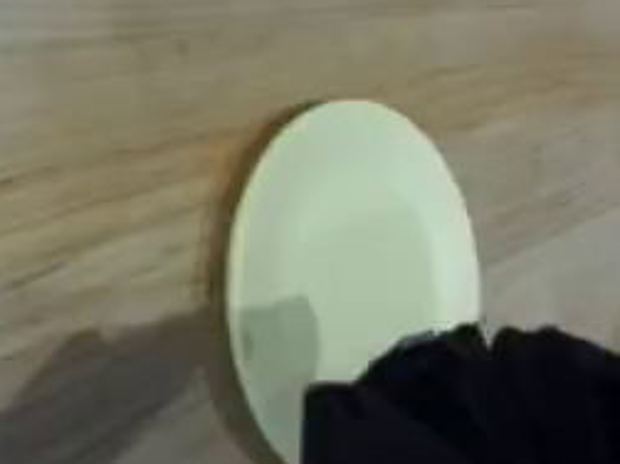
Query: Depth estimate for the spot at (x=211, y=124), please. In centimeters, please.
Result: Around 23.3 centimetres.
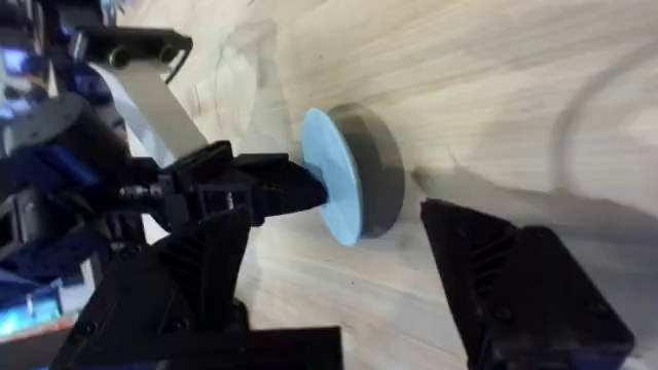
Query: Depth estimate for the spot at (x=419, y=112), please. In centimeters, please.
Result: Around 25.0 centimetres.
